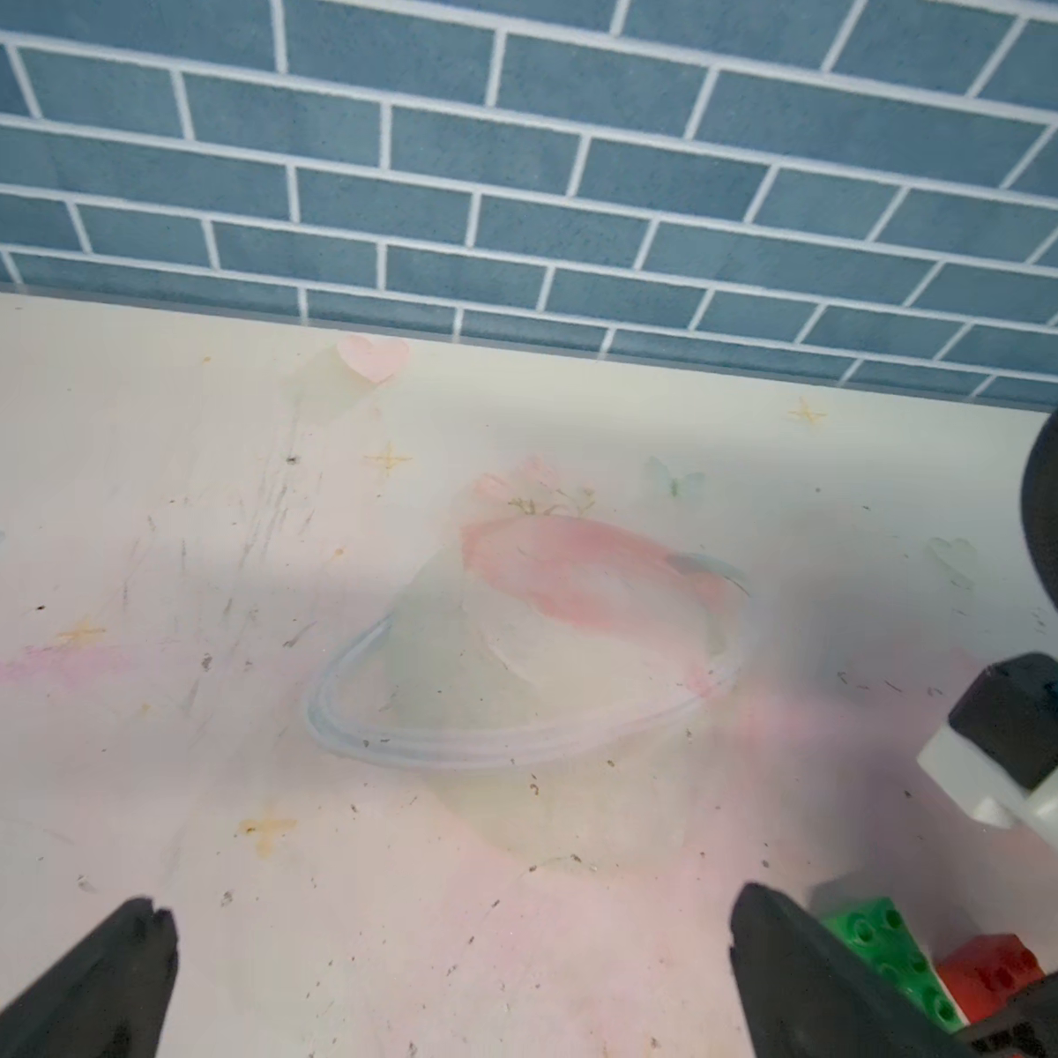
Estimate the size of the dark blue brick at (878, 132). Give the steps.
Real size ≈ 19.8 cm
Edges: (709, 105), (1021, 156)
Apparent size = √((1021 − 709)² + (156 − 105)²) = 316 px
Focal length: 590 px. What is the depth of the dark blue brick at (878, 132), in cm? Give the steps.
Depth = focal length × real size / apparent size = 590 × 19.8 / 316 = 37.0 cm
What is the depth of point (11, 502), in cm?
33.3
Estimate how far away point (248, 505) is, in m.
0.35
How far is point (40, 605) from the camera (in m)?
0.30
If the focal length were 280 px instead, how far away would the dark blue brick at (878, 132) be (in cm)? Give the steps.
Depth = focal length × real size / apparent size = 280 × 19.8 / 316 = 17.5 cm
